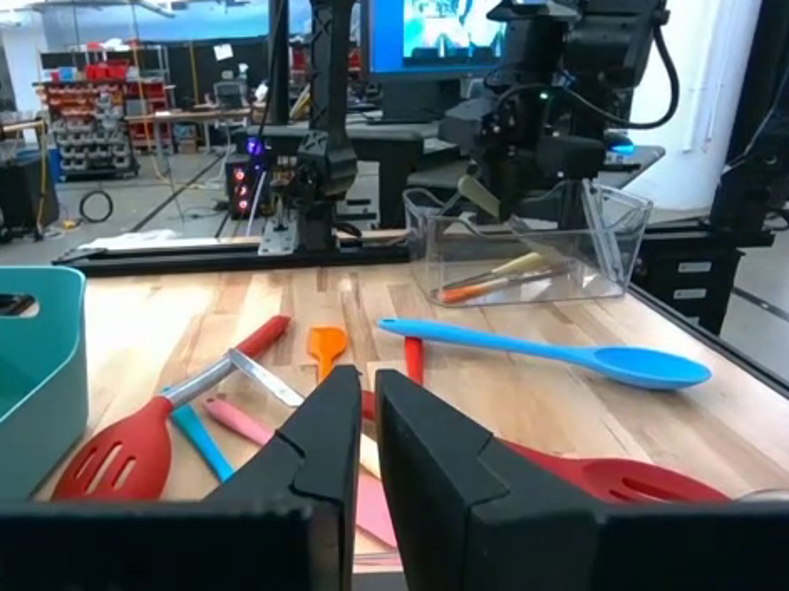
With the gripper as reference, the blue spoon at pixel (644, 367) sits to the right.
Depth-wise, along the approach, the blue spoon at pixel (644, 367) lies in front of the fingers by 12.6 in.
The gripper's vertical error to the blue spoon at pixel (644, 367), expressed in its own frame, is 6.4 in down.
